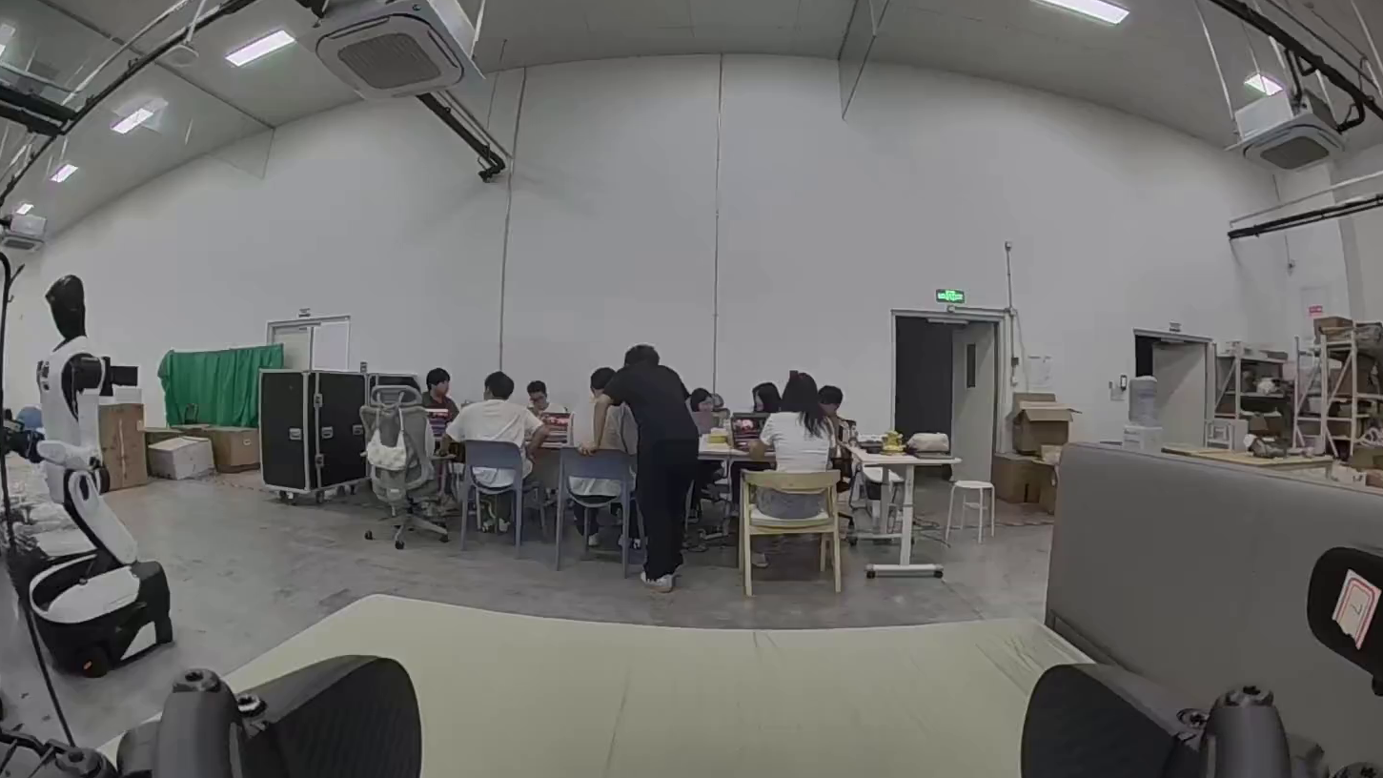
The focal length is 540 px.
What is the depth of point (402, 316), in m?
6.03
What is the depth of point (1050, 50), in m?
5.03
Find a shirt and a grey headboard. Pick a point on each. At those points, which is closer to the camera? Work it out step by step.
Shirt: pixel (646, 390), depth ≈ 306.3 cm
Grey headboard: pixel (1180, 563), depth ≈ 78.9 cm
Compare the depths: 78.9 < 306.3
Closer: grey headboard
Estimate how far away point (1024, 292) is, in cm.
607.2
